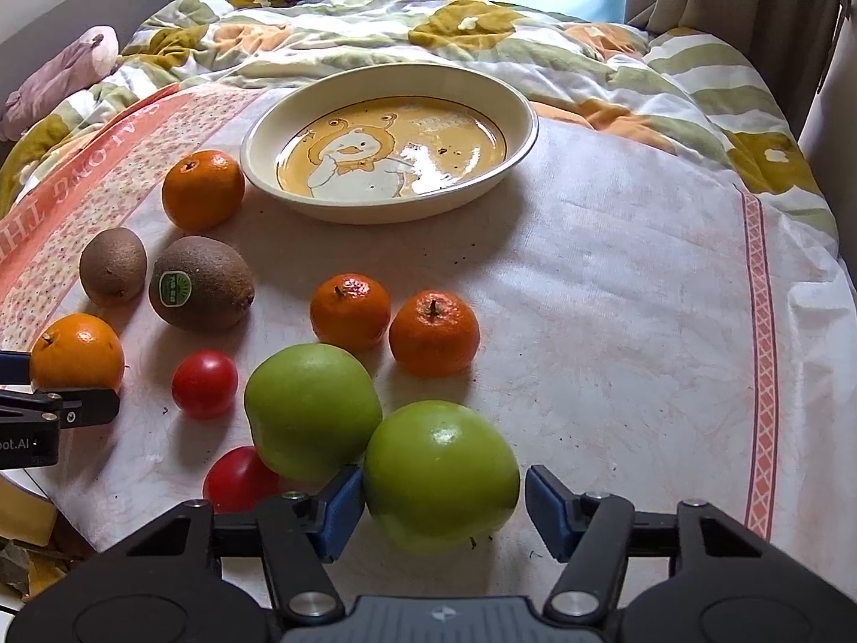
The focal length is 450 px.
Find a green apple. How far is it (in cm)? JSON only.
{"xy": [440, 480], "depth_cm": 11.9}
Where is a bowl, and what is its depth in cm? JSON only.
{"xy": [400, 141], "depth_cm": 29.3}
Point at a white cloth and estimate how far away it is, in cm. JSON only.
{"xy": [609, 282], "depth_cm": 23.3}
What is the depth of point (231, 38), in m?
0.849
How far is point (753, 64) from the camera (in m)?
0.799
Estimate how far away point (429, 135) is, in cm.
29.6
